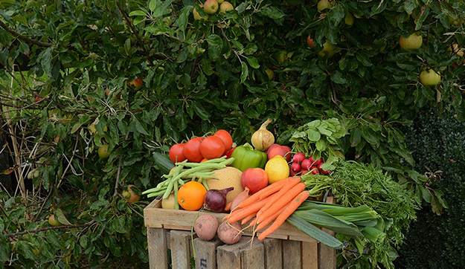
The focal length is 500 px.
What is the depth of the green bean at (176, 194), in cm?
212.3
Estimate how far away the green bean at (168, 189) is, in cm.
213.5
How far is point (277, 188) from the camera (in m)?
2.085
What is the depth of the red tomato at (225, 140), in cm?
241.2
